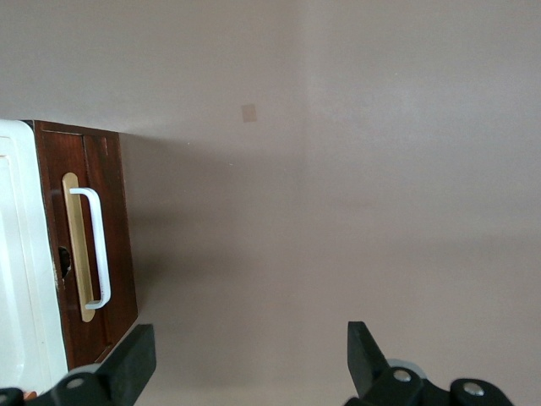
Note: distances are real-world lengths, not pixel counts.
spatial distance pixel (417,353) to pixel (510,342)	7.2 inches.
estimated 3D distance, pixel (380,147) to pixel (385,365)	20.0 inches.
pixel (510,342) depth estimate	25.0 inches.
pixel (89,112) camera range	22.2 inches.
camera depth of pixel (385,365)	4.4 inches.
